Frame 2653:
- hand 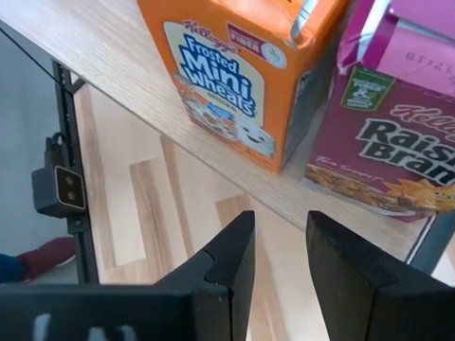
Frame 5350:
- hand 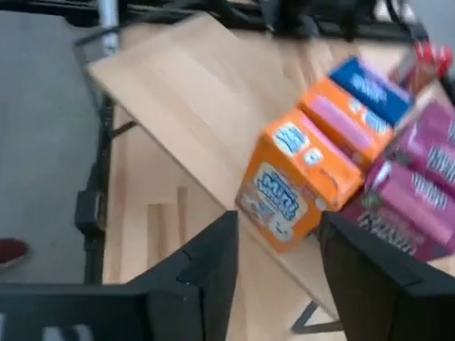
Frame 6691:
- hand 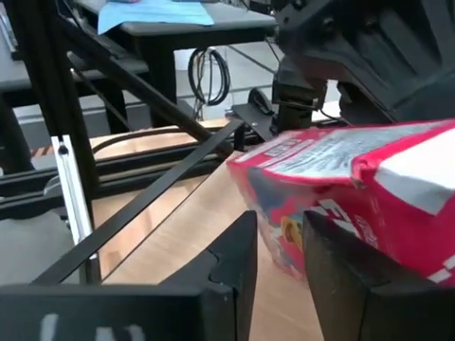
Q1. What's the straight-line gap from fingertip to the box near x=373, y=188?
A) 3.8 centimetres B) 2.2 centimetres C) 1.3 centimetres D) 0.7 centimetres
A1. A

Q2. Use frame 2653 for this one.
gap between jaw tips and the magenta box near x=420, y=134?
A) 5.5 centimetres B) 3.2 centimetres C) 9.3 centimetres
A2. A

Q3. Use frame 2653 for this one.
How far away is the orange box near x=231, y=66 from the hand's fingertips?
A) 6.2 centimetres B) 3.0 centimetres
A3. A

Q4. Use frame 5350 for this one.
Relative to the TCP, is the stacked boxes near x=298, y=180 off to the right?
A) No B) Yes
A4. B

